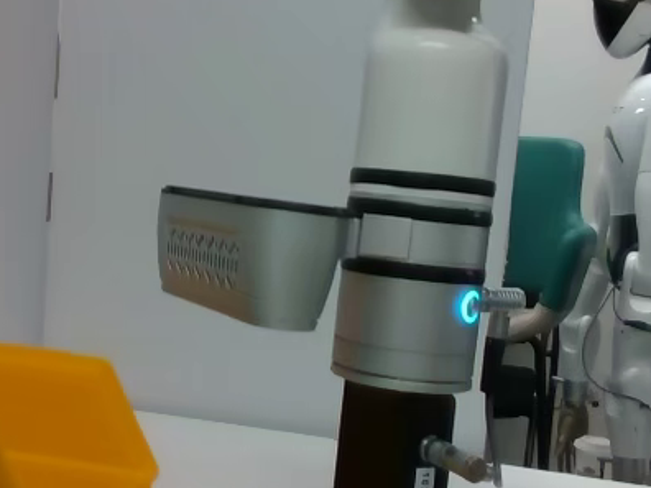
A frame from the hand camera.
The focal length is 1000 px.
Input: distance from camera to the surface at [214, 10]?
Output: approx. 84.4 centimetres
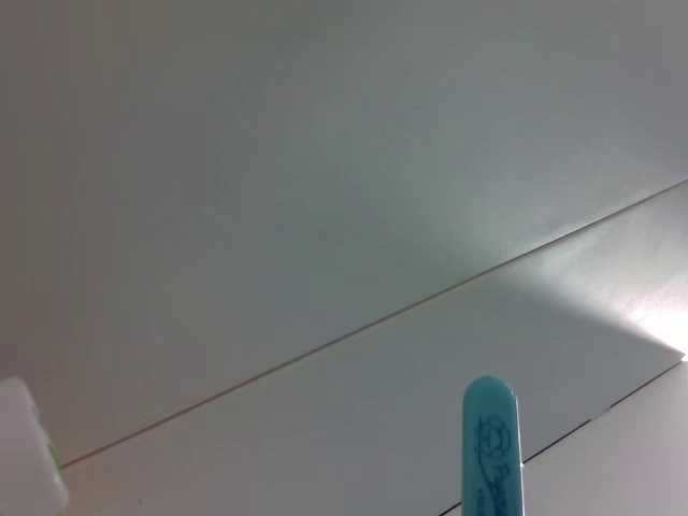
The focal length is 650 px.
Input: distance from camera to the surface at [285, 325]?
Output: approx. 51.9 centimetres
